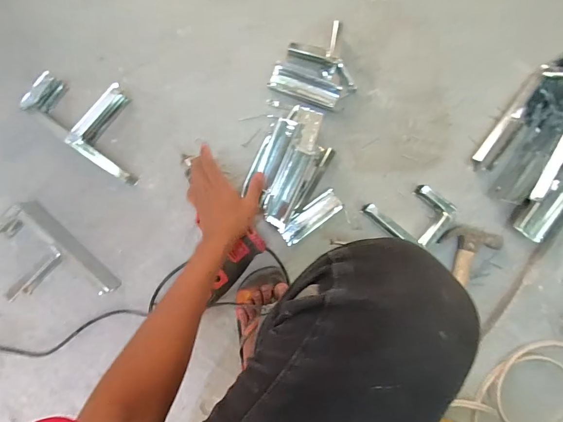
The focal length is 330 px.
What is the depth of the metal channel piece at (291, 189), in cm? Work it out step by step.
Opposite edges: (313, 148), (274, 225)
Real span ≈ 16.3 cm
Apparent span = √((313 − 274)² + (225 − 148)²) = 86 px
Depth = focal length × real span / apparent span = 330 × 16.3 / 86 = 62.5 cm
